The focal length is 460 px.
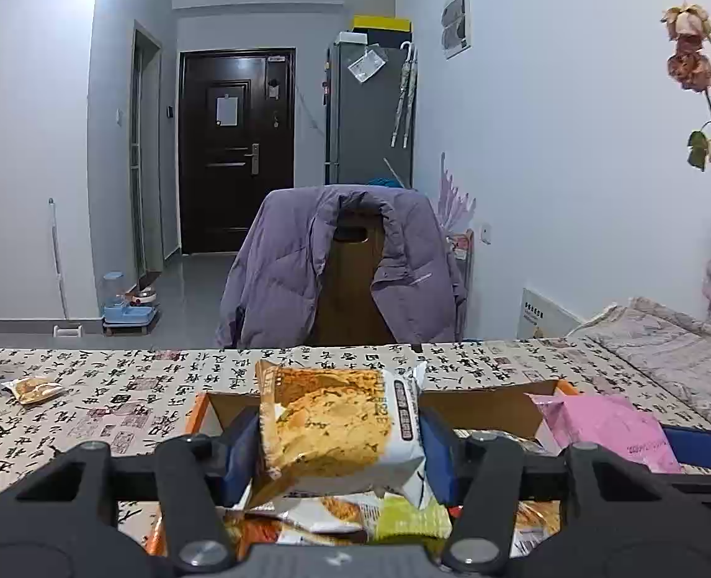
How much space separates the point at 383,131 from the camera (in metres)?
2.920

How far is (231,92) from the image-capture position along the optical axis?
4205 mm

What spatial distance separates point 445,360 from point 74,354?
524mm

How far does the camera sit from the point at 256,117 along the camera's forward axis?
4.328m

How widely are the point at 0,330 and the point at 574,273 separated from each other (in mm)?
3091

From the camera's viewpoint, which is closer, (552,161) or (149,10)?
(552,161)

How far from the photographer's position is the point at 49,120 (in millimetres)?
2099

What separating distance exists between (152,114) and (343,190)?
124.87 inches

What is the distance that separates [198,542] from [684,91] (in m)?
1.129

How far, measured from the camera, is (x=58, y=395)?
46.0 centimetres

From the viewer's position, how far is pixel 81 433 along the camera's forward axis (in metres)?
0.395

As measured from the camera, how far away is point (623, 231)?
1046 mm

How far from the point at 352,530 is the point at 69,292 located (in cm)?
274.6

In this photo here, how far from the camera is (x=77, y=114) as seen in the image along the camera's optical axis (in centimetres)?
213.6

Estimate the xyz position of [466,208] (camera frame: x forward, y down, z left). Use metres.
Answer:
(2.115, -0.379, -0.522)

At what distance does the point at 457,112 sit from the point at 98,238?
7.043 feet

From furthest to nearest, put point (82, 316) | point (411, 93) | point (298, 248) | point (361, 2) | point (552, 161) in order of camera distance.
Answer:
point (361, 2) > point (411, 93) > point (82, 316) > point (552, 161) > point (298, 248)

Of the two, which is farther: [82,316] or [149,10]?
[149,10]

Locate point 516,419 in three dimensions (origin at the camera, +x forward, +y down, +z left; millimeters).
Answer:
(410, 123, -153)

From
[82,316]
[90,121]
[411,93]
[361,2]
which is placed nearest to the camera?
[90,121]

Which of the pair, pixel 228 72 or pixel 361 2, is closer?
pixel 361 2

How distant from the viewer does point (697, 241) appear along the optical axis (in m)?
0.787

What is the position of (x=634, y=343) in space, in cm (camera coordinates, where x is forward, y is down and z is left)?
(64.2, 8.3, -44.6)
